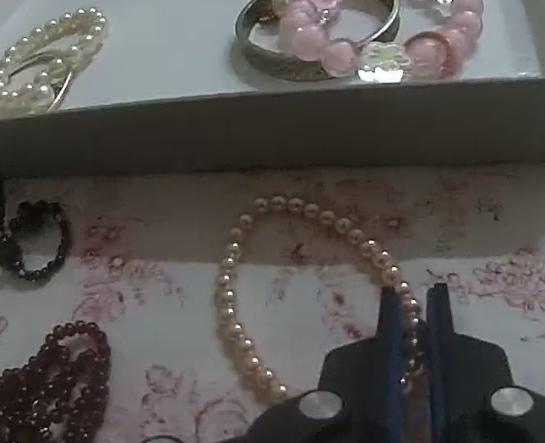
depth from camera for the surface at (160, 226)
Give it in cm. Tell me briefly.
The surface at (160, 226) is at a depth of 16.8 cm.
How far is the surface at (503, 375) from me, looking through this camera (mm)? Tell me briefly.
From where the picture was taken, the surface at (503, 375) is about 83 mm away.
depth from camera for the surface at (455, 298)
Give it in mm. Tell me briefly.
The surface at (455, 298) sits 128 mm from the camera.
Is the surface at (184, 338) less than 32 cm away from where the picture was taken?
Yes.
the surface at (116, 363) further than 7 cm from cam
Yes.
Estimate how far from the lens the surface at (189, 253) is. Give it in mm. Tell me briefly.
Measured from the camera, the surface at (189, 253) is 159 mm away.
